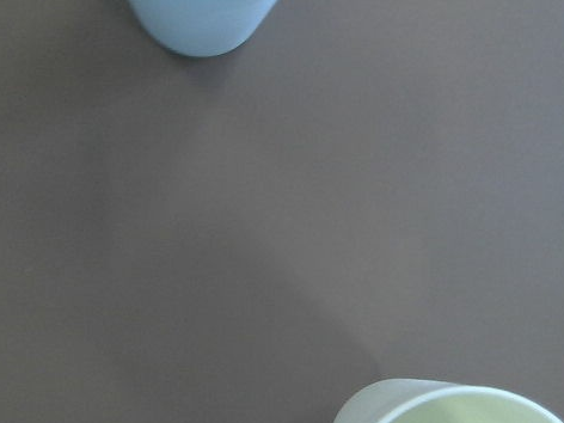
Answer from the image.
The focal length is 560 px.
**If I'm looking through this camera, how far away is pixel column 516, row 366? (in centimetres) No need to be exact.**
About 26 cm.

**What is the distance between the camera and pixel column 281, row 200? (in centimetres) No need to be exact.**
About 25 cm.

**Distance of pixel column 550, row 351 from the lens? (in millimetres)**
About 267 mm.

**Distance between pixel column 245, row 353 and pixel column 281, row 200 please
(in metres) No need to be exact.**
About 0.07 m.

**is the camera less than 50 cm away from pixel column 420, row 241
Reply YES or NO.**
YES.

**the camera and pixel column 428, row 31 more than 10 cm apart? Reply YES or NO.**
YES.

